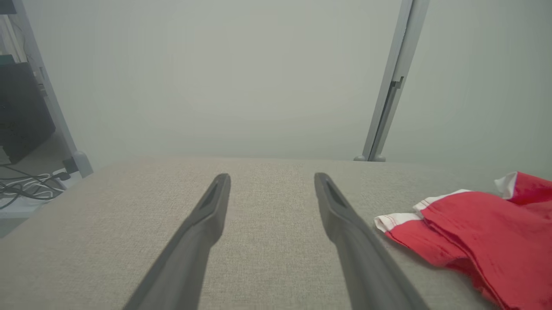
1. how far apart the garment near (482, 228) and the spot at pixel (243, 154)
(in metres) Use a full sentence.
The distance separating the garment near (482, 228) and the spot at pixel (243, 154) is roughly 0.608 metres.
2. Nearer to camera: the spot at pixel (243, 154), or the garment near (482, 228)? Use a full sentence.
Of the spot at pixel (243, 154) and the garment near (482, 228), nearest the camera position is the garment near (482, 228).
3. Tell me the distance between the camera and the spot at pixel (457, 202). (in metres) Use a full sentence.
The estimated depth of the spot at pixel (457, 202) from the camera is 0.237 metres.
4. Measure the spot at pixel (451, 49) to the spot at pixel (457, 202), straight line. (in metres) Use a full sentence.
The vector from the spot at pixel (451, 49) to the spot at pixel (457, 202) has a length of 0.571 metres.
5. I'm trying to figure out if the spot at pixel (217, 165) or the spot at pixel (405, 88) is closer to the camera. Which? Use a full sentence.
For the spot at pixel (217, 165) versus the spot at pixel (405, 88), closer to the camera is the spot at pixel (217, 165).
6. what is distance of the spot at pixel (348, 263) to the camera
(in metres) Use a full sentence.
The camera's distance to the spot at pixel (348, 263) comes out to 0.068 metres.
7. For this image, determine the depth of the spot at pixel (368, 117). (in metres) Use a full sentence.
The picture puts the spot at pixel (368, 117) at a depth of 0.666 metres.
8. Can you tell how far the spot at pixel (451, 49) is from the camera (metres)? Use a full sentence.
The spot at pixel (451, 49) appears at a camera distance of 0.569 metres.
